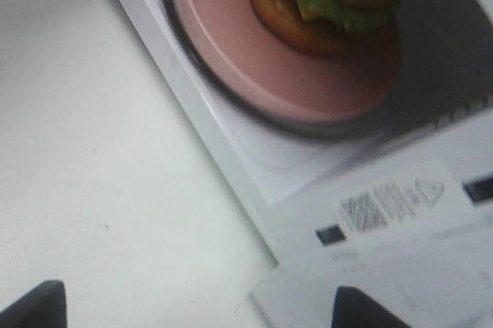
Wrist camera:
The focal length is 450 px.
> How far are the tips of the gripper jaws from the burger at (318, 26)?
approximately 27.5cm
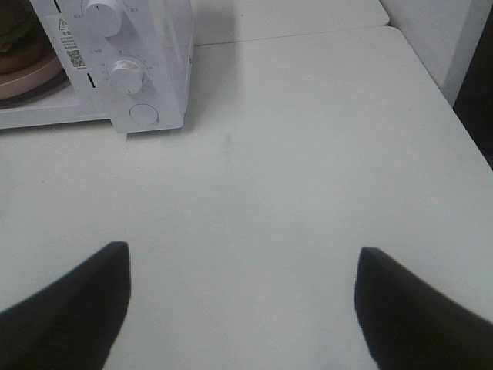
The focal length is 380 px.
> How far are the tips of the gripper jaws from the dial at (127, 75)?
approximately 37.4cm
